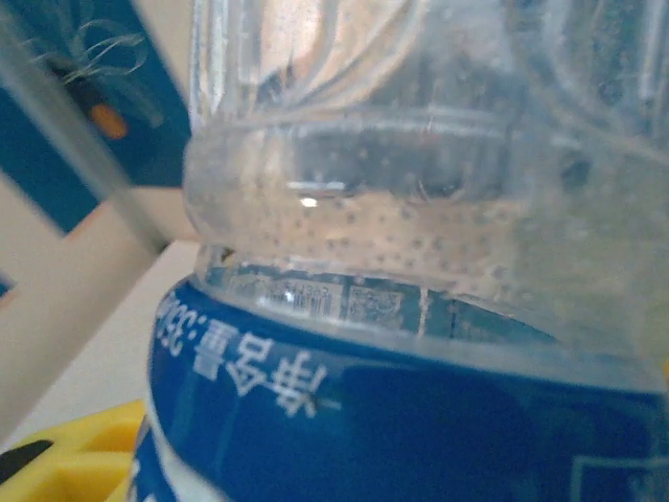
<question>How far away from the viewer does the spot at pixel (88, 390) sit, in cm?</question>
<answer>61.7cm</answer>
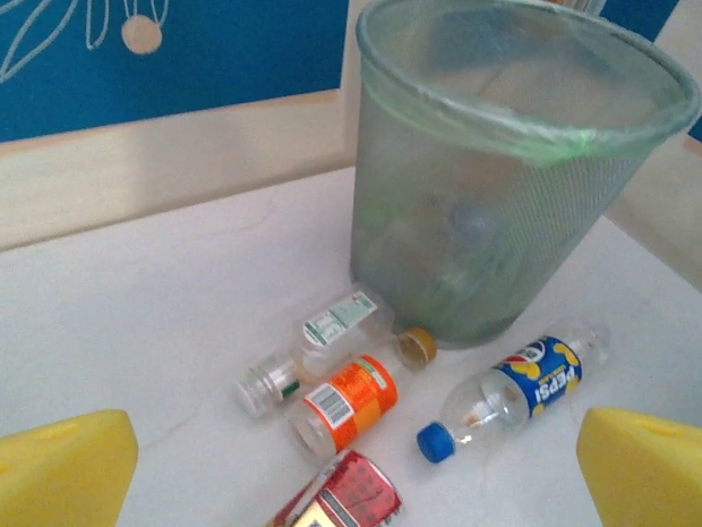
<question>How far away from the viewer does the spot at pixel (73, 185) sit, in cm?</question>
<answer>49.6cm</answer>
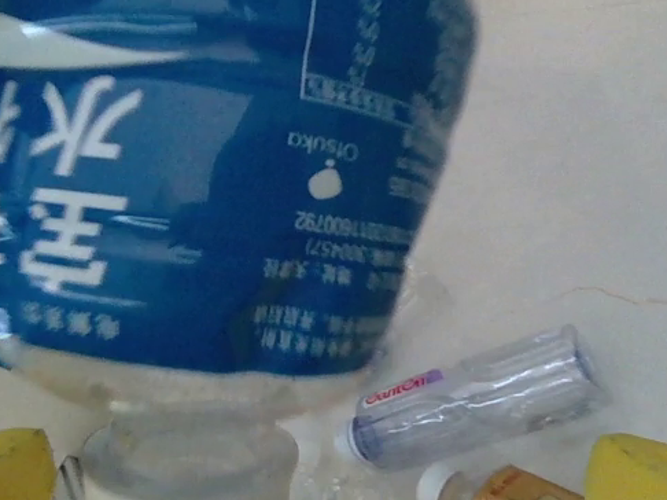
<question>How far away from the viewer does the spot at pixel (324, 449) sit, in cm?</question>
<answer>43.1cm</answer>
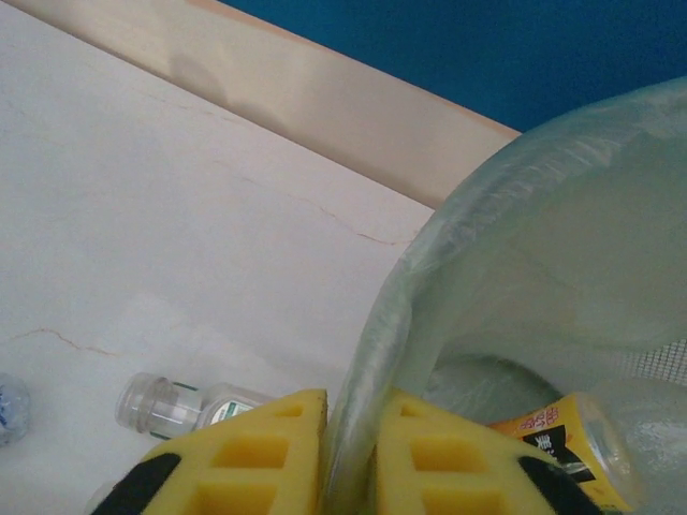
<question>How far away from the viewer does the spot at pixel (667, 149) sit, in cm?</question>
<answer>13.6cm</answer>
